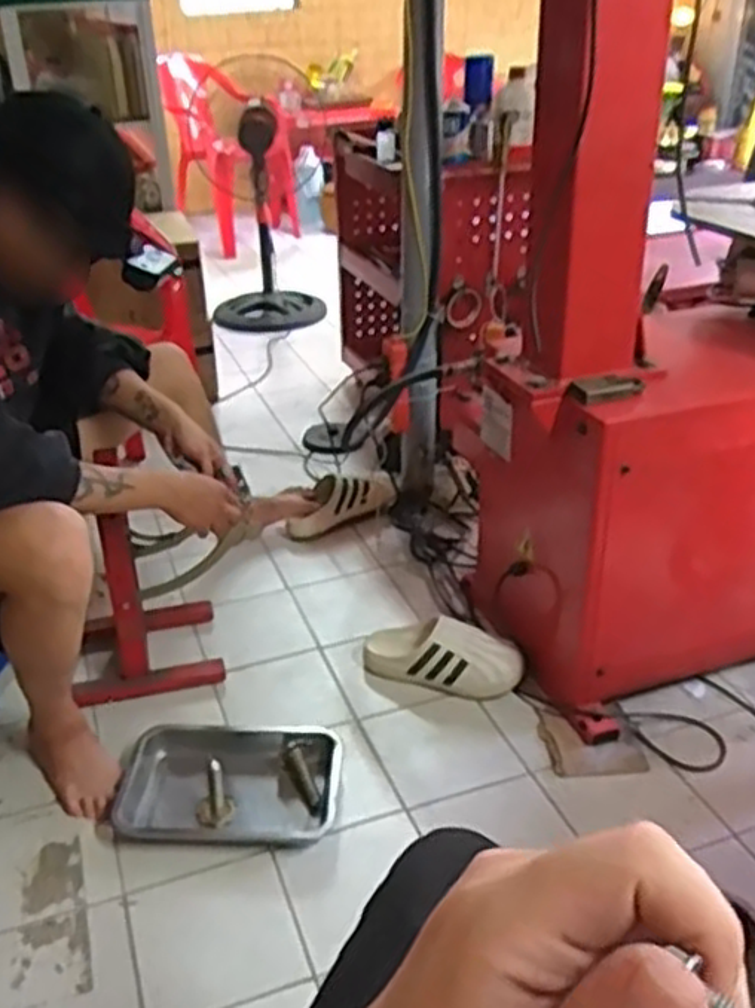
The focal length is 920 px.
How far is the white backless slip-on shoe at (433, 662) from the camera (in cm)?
154.0
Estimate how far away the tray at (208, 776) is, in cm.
136.1
